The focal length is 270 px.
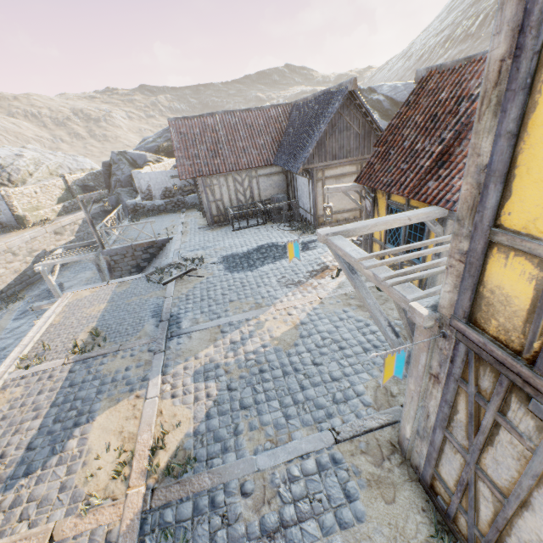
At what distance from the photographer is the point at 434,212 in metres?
5.75

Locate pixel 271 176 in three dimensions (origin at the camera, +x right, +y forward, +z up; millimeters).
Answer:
(25, 16234, 5657)

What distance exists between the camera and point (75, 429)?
219 inches

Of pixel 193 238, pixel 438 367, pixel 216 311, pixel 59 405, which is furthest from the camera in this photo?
pixel 193 238

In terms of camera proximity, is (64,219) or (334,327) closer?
(334,327)

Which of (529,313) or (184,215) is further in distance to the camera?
(184,215)

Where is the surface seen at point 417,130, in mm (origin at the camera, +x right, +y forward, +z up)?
(4076, 7605, 3957)

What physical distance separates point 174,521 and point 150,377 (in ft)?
10.0

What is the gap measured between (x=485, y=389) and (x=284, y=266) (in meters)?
8.38

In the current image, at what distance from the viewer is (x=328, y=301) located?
8.32m

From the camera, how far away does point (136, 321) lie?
877cm

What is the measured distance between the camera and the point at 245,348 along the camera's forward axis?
23.0ft

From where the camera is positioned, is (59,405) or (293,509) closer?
(293,509)

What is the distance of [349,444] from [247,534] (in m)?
2.01

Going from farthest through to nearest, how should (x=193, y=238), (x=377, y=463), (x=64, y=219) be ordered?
(x=64, y=219), (x=193, y=238), (x=377, y=463)

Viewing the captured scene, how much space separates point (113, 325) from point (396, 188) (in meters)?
9.33

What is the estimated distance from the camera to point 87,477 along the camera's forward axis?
4613 millimetres

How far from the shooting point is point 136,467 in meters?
4.70

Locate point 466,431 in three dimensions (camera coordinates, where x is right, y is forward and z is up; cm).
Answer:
(210, 293, -173)

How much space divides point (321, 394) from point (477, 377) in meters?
3.44

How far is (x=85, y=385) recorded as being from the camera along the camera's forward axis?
6582mm

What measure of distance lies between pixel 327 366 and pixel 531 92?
219 inches

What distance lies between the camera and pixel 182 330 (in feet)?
26.1
